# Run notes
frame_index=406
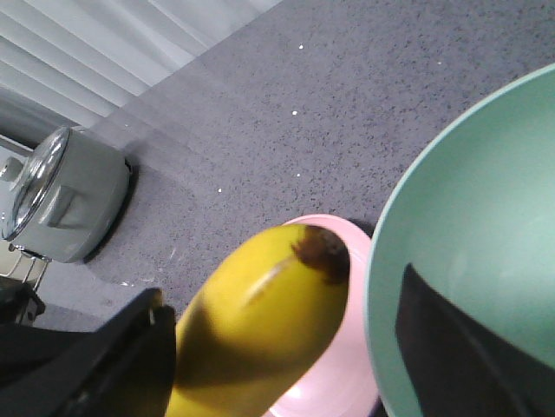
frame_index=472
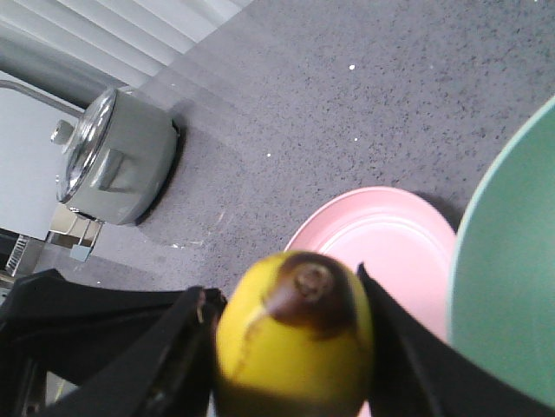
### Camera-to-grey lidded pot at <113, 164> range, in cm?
The grey lidded pot at <113, 164> appears at a camera distance of 72.5 centimeters.

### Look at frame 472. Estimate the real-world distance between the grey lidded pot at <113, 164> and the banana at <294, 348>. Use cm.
The real-world distance between the grey lidded pot at <113, 164> and the banana at <294, 348> is approximately 70.8 centimeters.

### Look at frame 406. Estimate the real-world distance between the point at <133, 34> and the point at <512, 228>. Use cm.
In the real scene, the point at <133, 34> and the point at <512, 228> are separated by 84.8 centimeters, point to point.

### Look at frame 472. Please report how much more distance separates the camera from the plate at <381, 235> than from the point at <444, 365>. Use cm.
The depth offset of the plate at <381, 235> relative to the point at <444, 365> is 26.6 centimeters.

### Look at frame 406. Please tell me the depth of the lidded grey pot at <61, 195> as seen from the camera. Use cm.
The lidded grey pot at <61, 195> sits 72.9 centimeters from the camera.

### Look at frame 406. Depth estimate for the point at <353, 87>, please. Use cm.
From the look of it, the point at <353, 87> is 46.7 centimeters from the camera.

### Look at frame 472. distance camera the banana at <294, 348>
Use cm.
The distance from the camera to the banana at <294, 348> comes out to 7.8 centimeters.

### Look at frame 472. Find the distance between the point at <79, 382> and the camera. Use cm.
The camera sees the point at <79, 382> at a depth of 15.0 centimeters.

